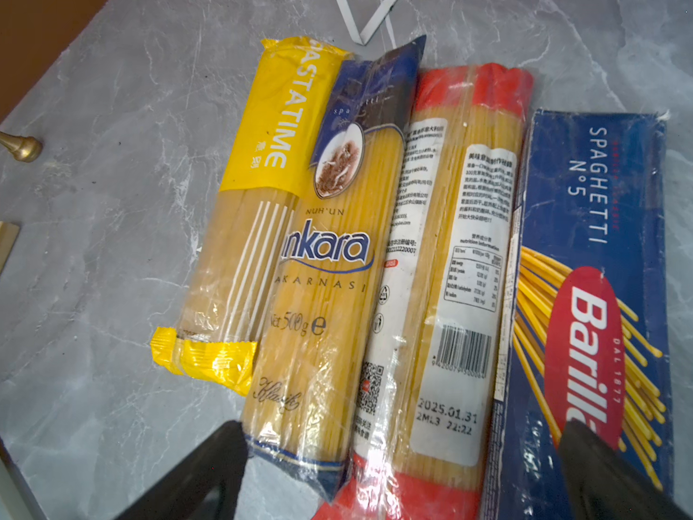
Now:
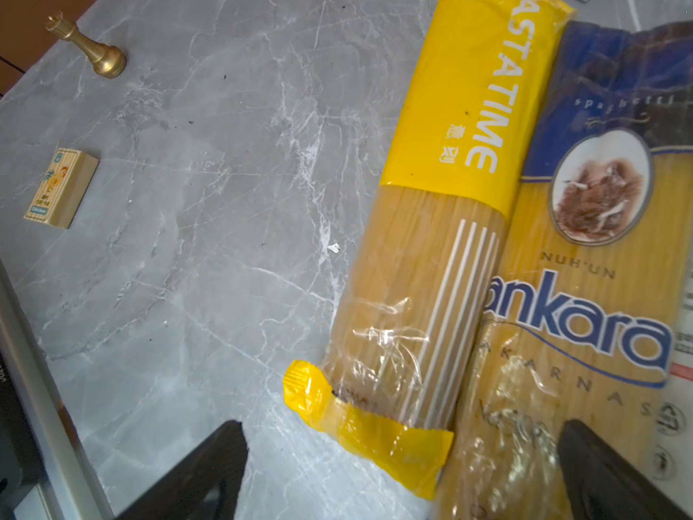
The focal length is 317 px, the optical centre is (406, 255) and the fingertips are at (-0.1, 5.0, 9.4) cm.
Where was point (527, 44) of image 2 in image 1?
[310, 80]
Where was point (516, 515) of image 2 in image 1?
[281, 373]
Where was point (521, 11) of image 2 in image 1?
[306, 59]
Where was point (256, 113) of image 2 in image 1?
[144, 165]
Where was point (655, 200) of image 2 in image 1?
[364, 161]
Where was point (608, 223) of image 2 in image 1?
[339, 181]
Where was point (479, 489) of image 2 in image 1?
[263, 365]
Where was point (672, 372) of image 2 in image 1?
[384, 265]
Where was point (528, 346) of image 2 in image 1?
[295, 270]
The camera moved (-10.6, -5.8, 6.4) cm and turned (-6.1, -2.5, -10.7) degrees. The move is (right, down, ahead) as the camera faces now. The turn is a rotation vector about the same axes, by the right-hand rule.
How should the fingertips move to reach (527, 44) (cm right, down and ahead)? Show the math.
Match in image 1: (310, 80)
Lens distortion: small
Without the rotation = (310, 80) rotated by (6.1, 2.5, 10.7) degrees = (358, 20)
Disparity in x = 358 - 527 = -169 px
Pixels from centre = 358 - 406 = -48 px
Depth = (focal length * move right - pixels from centre * move ahead) / disparity = (317 * (-10.6) - (-48) * 6.4) / (-169) = (-3360.2 - (-307.2)) / (-169) = -3053 / (-169) = 18.1 cm
Right of the camera: about 6.9 cm
Down from the camera: about -11.3 cm
Offset = (right, down, depth) - fingertips = (6.9, -11.3, 18.1) - (-0.1, 5.0, 9.4) = (7.0, -16.3, 8.7) cm
Between the fingers? no
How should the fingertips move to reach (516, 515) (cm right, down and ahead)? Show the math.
Match in image 1: (281, 373)
Lens distortion: small
Without the rotation = (281, 373) rotated by (6.1, 2.5, 10.7) degrees = (284, 312)
Disparity in x = 284 - 516 = -232 px
Pixels from centre = 284 - 406 = -122 px
Depth = (focal length * move right - pixels from centre * move ahead) / disparity = (317 * (-10.6) - (-122) * 6.4) / (-232) = (-3360.2 - (-780.8)) / (-232) = -2579.4 / (-232) = 11.1 cm
Right of the camera: about 3.9 cm
Down from the camera: about 8.5 cm
Offset = (right, down, depth) - fingertips = (3.9, 8.5, 11.1) - (-0.1, 5.0, 9.4) = (4.0, 3.5, 1.7) cm
Between the fingers? no
